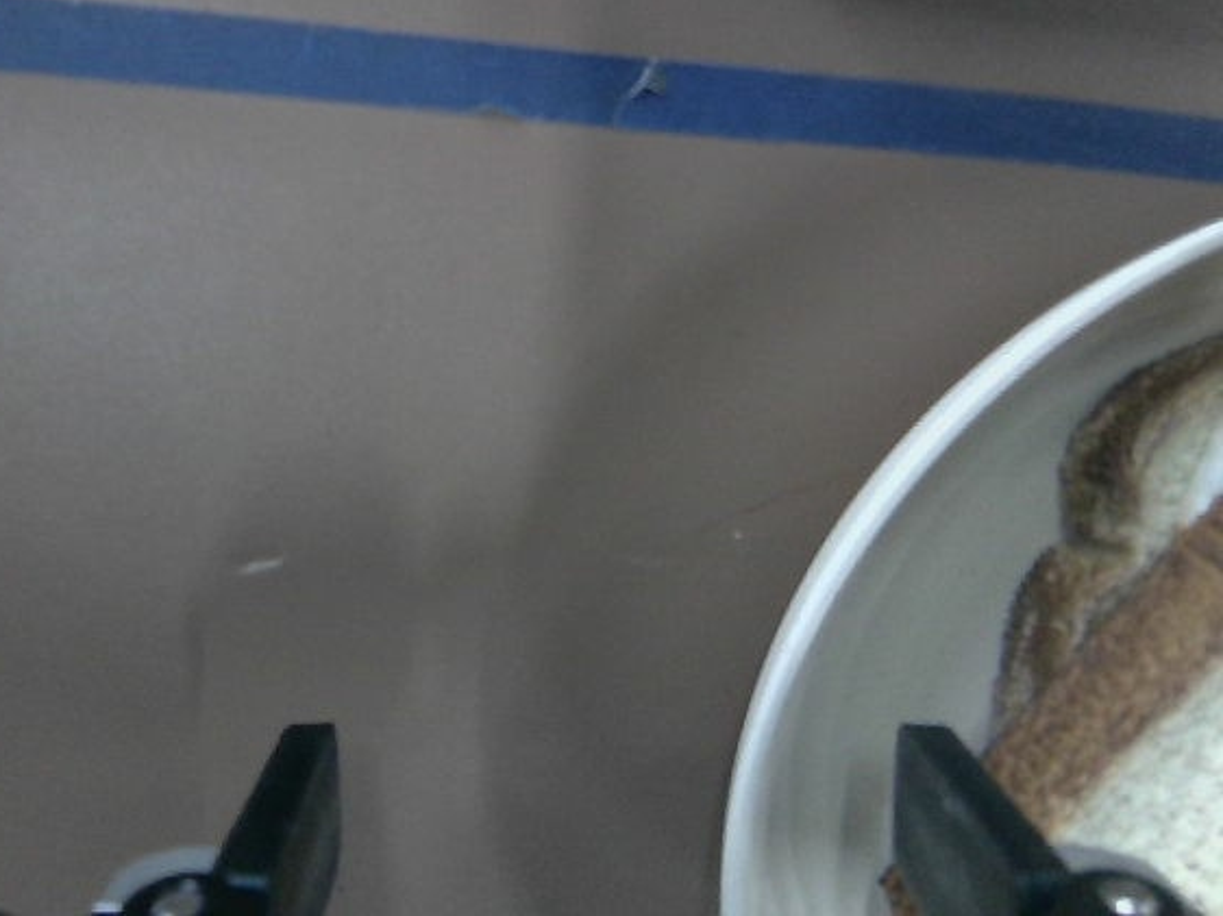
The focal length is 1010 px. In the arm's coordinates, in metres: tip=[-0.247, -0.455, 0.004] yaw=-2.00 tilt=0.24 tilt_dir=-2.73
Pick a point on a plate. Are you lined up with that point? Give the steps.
Plate: at (886, 642)
Going straight down, the gripper lands at: (602, 740)
Error right in the picture ≈ 0.045 m
Error up in the picture ≈ 0.017 m
Picture right, in the arm's axes = (cos(yaw), sin(yaw)) = (cos(-2.00), sin(-2.00)) = (-0.416, -0.909)
Picture up, in the arm's axes = (-sin(yaw), cos(yaw)) = (0.909, -0.416)
Move = error right * picture right + error up * picture up = 0.045 * (-0.416, -0.909) + 0.017 * (0.909, -0.416) = (-0.003, -0.048) m
Goal = tip + move = (-0.247, -0.455) + (-0.003, -0.048) = (-0.250, -0.503) m
Distance to move = sqrt((-0.003)^2 + (-0.048)^2) = 0.048 m
Lined up (within 0.02 m)? 0.048 >= 0.02, so no
